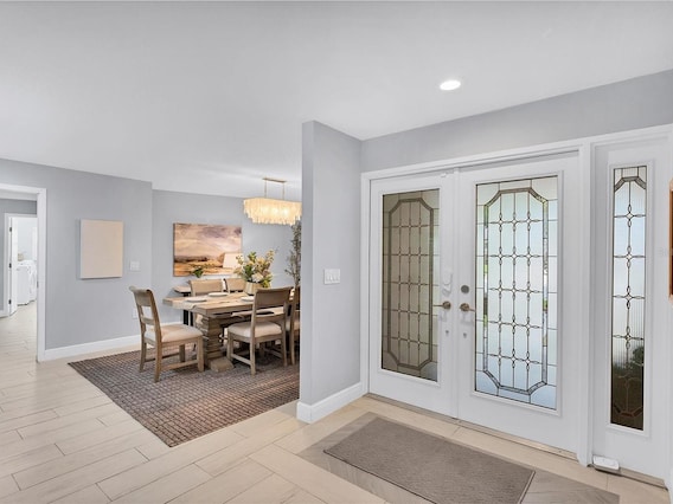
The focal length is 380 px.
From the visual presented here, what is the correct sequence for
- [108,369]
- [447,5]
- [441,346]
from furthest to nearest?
[108,369]
[441,346]
[447,5]

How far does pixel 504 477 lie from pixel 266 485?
4.72 feet

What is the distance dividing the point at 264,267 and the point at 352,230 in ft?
6.38

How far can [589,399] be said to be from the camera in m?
2.49

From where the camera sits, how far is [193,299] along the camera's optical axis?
4.75 m

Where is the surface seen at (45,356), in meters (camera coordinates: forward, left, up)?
(4.52, 3.61, -1.30)

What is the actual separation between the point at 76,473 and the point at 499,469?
2.62 metres

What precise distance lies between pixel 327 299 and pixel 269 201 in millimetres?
2452

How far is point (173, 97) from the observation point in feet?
8.53

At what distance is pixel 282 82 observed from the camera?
238cm

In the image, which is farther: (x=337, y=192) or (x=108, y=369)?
(x=108, y=369)

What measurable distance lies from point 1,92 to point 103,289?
3.22 metres

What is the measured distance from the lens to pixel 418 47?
1993 mm

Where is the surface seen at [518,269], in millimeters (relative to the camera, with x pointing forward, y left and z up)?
(2830, -1334, -126)

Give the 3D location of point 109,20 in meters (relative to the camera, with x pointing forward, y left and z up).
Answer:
(1.72, 1.06, 1.08)

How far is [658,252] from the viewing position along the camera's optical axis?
2.31 meters

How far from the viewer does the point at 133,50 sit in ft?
6.46

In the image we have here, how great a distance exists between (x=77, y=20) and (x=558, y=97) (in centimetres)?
285

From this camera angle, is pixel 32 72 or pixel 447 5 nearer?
pixel 447 5

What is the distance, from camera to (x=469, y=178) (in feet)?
9.89

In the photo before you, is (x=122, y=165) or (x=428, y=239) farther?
(x=122, y=165)

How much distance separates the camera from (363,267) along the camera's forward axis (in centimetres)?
358

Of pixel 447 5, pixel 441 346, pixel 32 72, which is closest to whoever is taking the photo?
pixel 447 5
